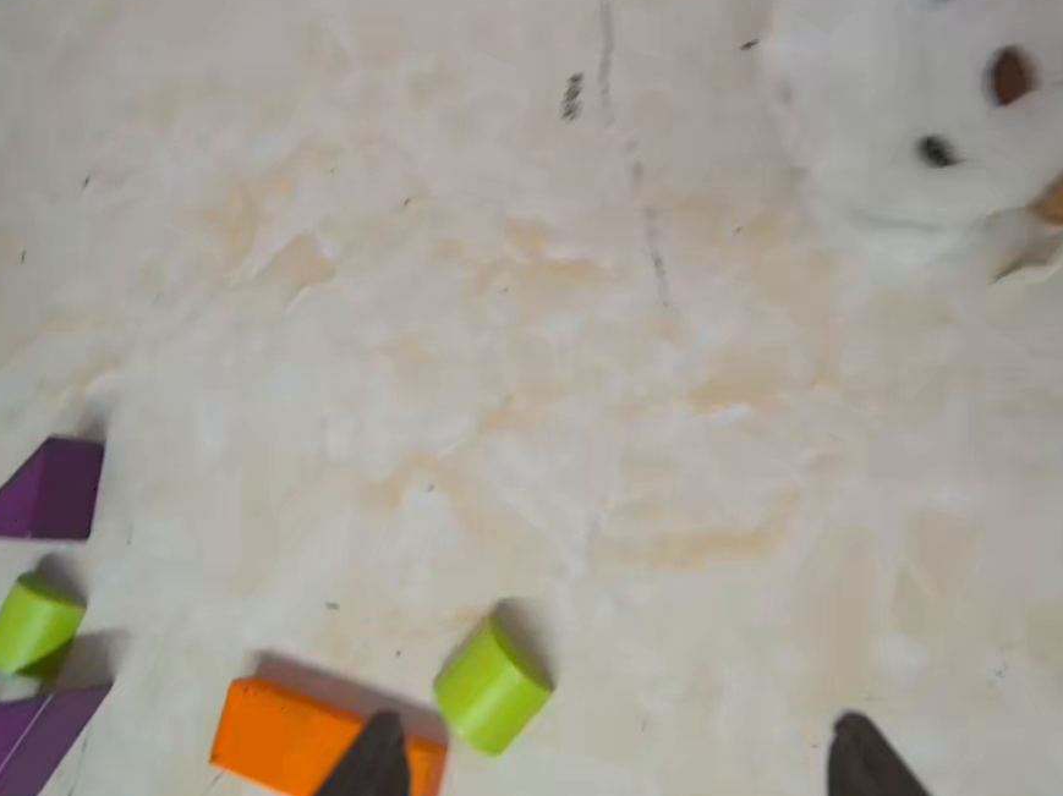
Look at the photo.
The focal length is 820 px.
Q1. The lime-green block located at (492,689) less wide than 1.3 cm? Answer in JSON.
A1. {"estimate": false}

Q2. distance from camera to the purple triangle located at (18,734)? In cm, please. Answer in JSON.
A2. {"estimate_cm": 32}

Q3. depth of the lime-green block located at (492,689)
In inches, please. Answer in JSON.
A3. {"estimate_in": 11}

